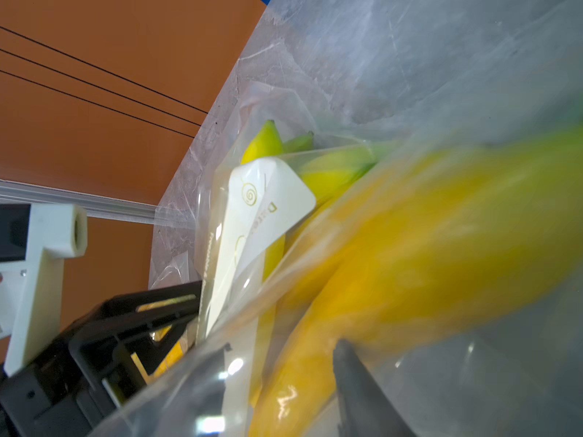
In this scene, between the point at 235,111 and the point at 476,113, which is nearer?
the point at 476,113

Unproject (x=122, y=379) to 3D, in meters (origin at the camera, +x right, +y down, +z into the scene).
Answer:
(-0.089, 0.079, 0.126)

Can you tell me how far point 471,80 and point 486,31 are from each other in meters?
0.02

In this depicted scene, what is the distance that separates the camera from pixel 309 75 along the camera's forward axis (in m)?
0.21

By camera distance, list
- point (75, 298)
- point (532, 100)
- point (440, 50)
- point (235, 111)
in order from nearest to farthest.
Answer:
point (532, 100), point (440, 50), point (235, 111), point (75, 298)

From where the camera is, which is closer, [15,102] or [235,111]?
[235,111]

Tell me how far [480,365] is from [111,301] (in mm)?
204

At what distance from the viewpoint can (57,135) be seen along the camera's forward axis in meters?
0.45

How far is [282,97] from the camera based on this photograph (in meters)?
0.24

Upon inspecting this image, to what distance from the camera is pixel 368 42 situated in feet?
0.54

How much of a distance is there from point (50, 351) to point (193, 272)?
9.75 inches

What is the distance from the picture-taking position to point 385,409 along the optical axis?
0.07 meters

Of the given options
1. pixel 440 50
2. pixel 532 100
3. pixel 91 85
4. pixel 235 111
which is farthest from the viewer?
pixel 91 85

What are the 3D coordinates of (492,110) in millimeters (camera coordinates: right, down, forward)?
(84, -42, 106)

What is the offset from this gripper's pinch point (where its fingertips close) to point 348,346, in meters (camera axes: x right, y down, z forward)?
(0.028, 0.002, 0.010)

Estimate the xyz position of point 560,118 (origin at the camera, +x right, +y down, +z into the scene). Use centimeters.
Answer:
(9.4, -3.3, 9.0)

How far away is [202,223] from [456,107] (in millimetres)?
332

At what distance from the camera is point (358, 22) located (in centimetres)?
17.2

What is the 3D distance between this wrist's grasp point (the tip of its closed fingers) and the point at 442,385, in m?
0.07

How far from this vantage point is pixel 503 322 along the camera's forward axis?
0.311 ft

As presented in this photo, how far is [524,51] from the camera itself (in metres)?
0.10

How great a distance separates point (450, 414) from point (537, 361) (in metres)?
0.04

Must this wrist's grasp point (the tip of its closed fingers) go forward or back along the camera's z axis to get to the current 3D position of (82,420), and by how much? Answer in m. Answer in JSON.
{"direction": "forward", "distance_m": 0.019}

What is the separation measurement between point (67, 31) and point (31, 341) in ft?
1.29

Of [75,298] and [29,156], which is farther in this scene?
[75,298]

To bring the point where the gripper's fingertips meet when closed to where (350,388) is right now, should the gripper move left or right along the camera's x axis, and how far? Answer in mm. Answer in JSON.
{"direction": "right", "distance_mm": 22}

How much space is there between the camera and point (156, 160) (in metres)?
0.55
